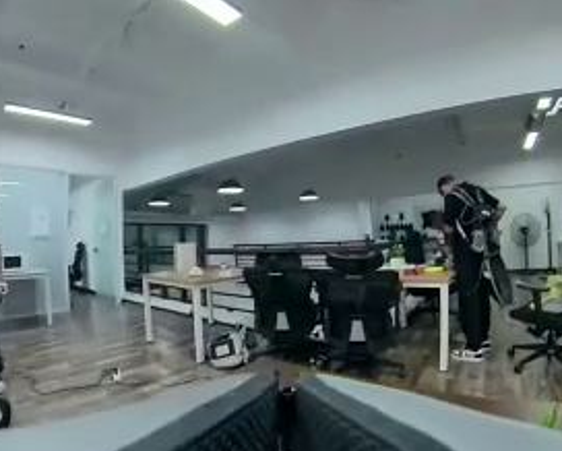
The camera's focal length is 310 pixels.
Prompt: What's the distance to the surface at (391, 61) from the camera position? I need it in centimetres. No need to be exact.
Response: Depth: 264 cm.

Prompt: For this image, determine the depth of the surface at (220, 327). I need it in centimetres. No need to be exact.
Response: The surface at (220, 327) sits about 367 cm away.

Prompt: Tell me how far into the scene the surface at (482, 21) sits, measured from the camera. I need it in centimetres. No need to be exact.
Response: I'd say 212 cm.

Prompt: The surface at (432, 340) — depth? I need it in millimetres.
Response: The camera is 2895 mm from the surface at (432, 340).

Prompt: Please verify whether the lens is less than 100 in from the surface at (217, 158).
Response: no

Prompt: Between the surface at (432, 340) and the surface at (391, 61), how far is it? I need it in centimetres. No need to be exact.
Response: Around 278 cm.

